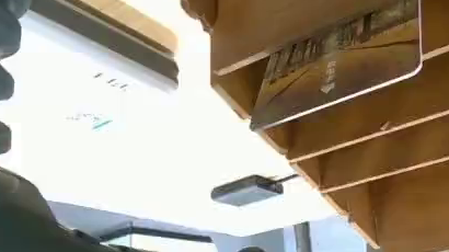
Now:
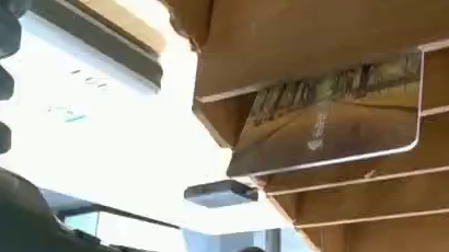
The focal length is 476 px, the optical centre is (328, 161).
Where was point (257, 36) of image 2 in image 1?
[263, 6]
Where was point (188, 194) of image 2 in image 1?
[215, 194]
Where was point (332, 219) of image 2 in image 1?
[355, 179]
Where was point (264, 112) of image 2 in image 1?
[277, 72]
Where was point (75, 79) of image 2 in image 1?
[97, 83]
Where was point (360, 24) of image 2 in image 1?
out of view
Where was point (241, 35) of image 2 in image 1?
[248, 8]
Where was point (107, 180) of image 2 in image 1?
[137, 189]
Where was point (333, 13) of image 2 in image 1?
out of view
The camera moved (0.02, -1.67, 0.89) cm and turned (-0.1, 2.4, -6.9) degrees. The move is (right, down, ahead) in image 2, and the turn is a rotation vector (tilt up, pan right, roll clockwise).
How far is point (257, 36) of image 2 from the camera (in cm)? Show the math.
In image 1: (263, 6)
Lens distortion: small
Corrected for the turn = (263, 6) rotated by (0.1, -2.4, 6.9) degrees = (262, -4)
Disparity in y = -4 - 36 = -40 px
Pixels from centre = -4 - 161 = -165 px
Depth = (focal length × move down - pixels from centre × move ahead) / disparity = (476 × (-1.67) - (-165) × 0.89) / (-40) = (-794.92 - (-146.85)) / (-40) = -648.07 / (-40) = 16.2 cm
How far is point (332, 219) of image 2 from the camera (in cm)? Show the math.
In image 1: (355, 179)
Lens distortion: small
Corrected for the turn = (355, 179) rotated by (0.1, -2.4, 6.9) degrees = (333, 180)
Disparity in y = 180 - 219 = -39 px
Pixels from centre = 180 - 161 = 19 px
Depth = (focal length × move down - pixels from centre × move ahead) / disparity = (476 × (-1.67) - 19 × 0.89) / (-39) = (-794.92 - 16.91) / (-39) = -811.83 / (-39) = 20.8 cm
